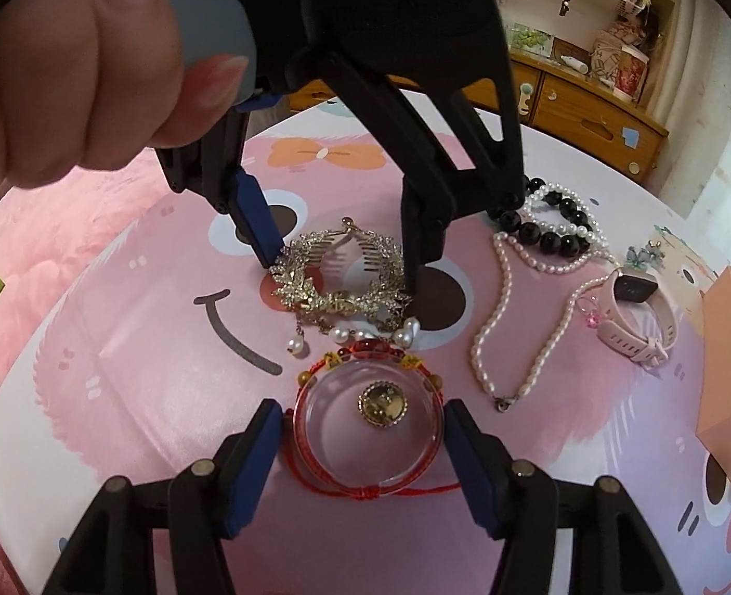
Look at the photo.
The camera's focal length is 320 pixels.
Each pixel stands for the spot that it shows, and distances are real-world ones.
From the spot at pixel [195, 395] to the spot at pixel [508, 472] it is 13 centimeters.
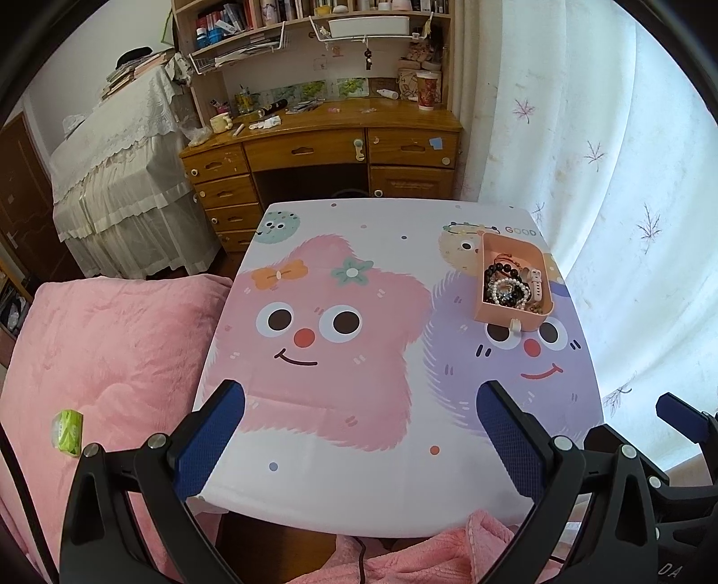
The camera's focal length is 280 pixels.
From the spot at pixel [183, 199] to the spot at pixel [268, 200] it is 46 centimeters.
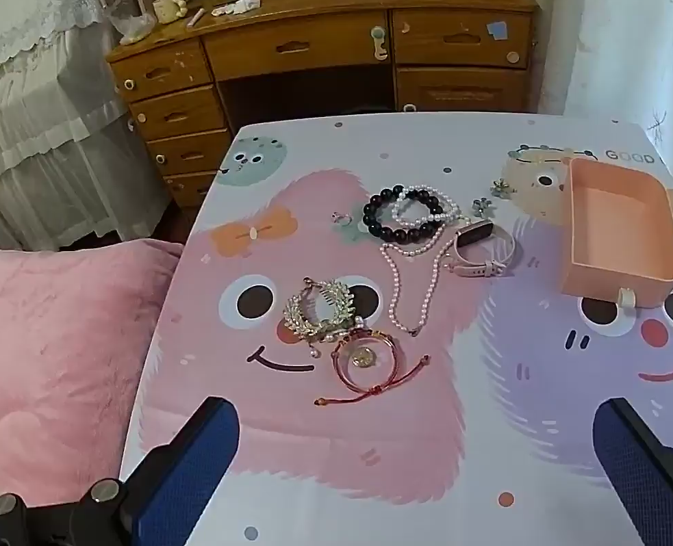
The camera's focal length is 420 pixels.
From the spot at pixel [561, 474] to the spot at pixel [324, 449] it is 20 centimeters.
